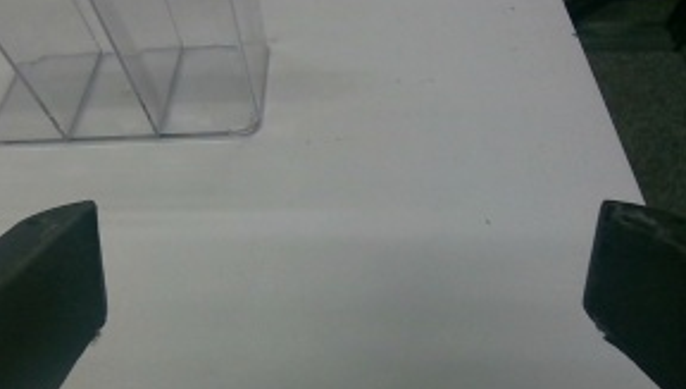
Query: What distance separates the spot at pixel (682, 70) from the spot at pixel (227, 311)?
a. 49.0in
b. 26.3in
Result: a
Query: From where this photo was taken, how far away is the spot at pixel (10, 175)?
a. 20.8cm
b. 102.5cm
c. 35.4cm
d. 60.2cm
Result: a
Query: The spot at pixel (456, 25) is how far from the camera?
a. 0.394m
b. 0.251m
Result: b
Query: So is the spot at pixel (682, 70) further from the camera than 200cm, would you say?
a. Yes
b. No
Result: b
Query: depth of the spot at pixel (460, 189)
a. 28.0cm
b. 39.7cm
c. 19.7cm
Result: c
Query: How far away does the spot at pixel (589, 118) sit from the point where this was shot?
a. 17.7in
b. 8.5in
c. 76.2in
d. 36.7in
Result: b
